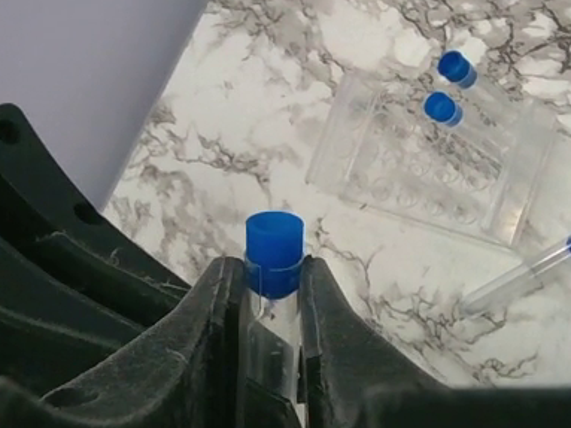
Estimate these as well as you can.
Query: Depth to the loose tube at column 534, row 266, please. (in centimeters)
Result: approx. 33.6cm
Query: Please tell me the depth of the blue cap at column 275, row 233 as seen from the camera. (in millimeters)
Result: approx. 138mm
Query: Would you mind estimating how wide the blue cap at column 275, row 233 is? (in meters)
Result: approx. 0.013m
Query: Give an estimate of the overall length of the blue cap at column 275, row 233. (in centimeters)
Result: approx. 2.0cm
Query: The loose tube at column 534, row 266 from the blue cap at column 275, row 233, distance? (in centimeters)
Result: approx. 23.8cm
